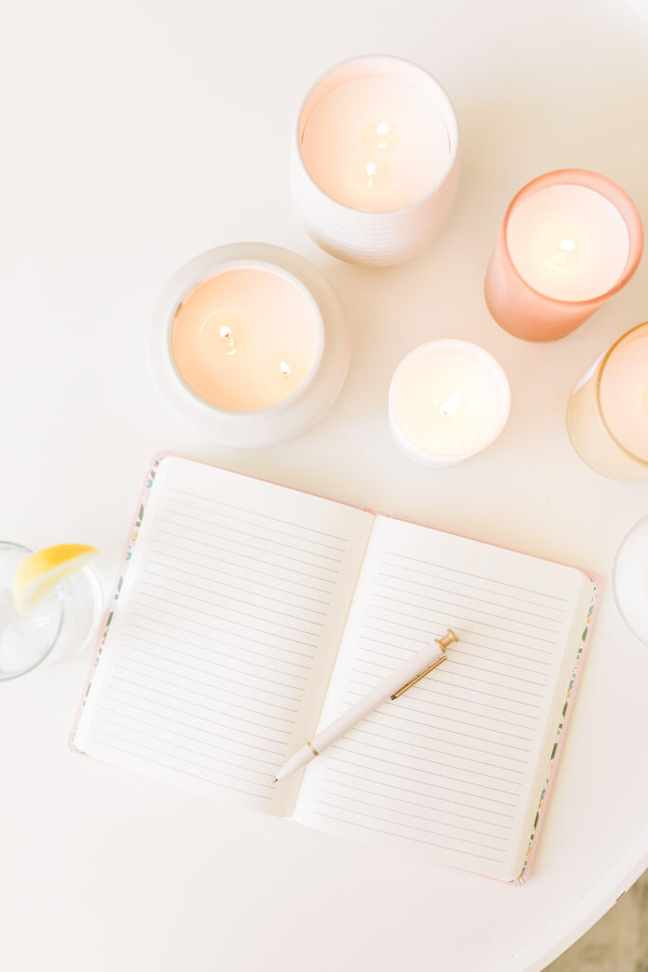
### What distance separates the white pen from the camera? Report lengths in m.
0.586 m

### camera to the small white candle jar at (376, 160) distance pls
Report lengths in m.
0.584 m

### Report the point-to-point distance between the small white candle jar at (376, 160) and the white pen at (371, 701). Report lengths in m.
0.315 m

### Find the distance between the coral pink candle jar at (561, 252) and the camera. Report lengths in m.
0.580 m

